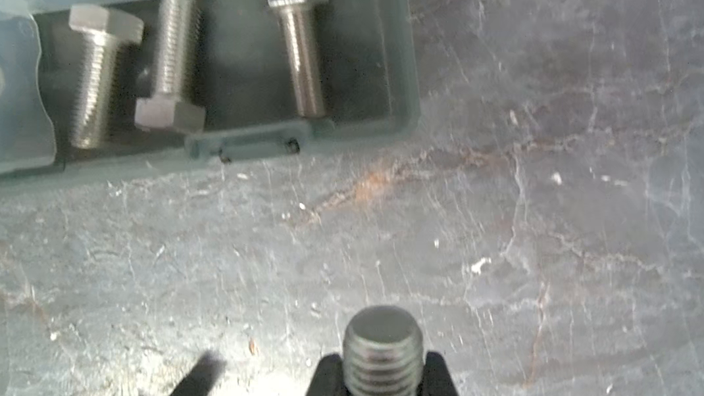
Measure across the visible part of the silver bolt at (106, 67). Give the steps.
Actual span ≈ 4.6 cm
Edge pixels: (106, 8), (106, 136)
Apparent span = 136 − 8 = 128 px
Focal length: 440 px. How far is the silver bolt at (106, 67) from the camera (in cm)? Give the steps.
Distance from the camera = focal length × actual span ÷ apparent span = 440 × 4.6 ÷ 128 = 15.8 cm
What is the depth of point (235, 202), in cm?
18.8
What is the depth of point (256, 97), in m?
0.186
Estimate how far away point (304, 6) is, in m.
0.167
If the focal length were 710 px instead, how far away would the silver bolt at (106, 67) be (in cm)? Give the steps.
Distance from the camera = focal length × actual span ÷ apparent span = 710 × 4.6 ÷ 128 = 25.5 cm
